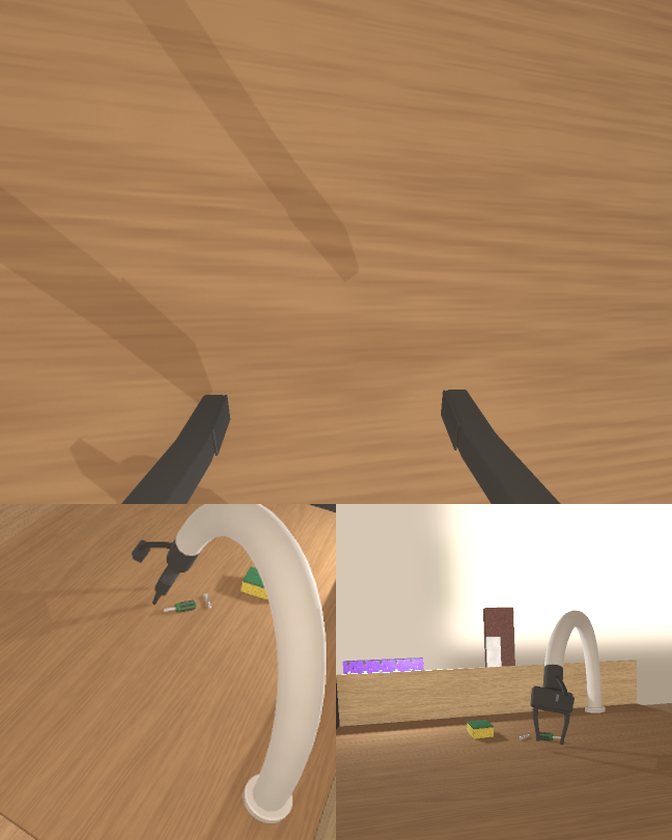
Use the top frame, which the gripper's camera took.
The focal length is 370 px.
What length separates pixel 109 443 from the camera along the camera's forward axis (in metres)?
0.12

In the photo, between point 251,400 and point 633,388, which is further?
point 633,388

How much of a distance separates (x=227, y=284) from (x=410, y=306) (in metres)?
0.07

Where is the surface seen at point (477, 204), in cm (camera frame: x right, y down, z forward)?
(6.2, -2.1, 16.0)

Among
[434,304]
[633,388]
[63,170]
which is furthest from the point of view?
[633,388]

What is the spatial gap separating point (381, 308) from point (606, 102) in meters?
0.16

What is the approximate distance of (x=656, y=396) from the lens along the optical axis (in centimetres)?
17.7

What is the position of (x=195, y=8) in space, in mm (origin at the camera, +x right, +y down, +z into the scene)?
(-52, -90, 136)

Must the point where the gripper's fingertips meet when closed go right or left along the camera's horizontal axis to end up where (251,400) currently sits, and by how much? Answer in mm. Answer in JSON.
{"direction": "left", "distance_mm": 30}

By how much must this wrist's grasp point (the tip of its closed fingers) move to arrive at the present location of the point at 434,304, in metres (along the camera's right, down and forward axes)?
(0.041, -0.030, 0.028)

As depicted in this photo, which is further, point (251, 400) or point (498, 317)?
point (498, 317)

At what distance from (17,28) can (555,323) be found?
0.23 m

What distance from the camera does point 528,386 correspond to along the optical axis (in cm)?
16.0

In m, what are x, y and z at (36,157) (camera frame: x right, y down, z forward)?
(-0.098, -0.031, 0.120)

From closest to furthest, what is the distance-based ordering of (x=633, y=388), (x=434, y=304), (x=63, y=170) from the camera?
(x=63, y=170) < (x=434, y=304) < (x=633, y=388)

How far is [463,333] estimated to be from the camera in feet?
0.51

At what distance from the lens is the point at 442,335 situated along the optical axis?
0.15 m

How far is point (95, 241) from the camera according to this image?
0.12 metres

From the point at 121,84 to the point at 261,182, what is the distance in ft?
0.19

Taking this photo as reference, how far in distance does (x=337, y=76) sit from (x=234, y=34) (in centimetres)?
4.2

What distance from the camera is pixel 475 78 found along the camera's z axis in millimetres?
165

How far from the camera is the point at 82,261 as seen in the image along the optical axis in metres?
0.12

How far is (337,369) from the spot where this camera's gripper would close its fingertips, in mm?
17

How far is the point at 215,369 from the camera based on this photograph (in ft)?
0.42

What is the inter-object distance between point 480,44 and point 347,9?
0.06m
